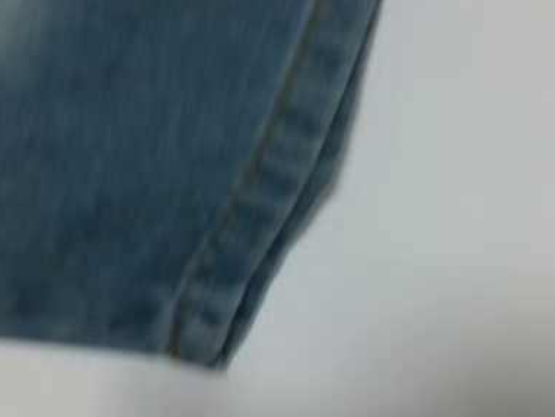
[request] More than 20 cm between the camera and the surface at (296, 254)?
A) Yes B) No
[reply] A) Yes
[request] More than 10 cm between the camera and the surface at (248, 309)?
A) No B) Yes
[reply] B) Yes
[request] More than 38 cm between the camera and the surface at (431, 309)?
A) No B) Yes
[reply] A) No
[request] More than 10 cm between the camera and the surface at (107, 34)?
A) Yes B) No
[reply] A) Yes
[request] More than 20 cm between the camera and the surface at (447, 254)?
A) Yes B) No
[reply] A) Yes
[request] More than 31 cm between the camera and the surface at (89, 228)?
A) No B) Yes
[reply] A) No
